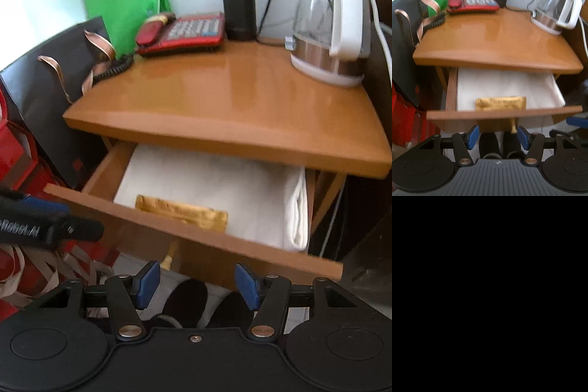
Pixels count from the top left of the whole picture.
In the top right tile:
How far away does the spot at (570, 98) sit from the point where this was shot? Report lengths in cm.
Estimated at 39.7 cm.
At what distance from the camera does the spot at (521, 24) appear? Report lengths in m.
0.305 m, roughly.
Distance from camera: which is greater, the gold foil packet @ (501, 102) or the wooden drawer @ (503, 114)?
Looks like the gold foil packet.
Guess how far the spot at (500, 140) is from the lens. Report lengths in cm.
Approximately 57.7 cm.
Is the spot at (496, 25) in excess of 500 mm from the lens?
no
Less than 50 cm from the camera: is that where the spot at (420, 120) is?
yes
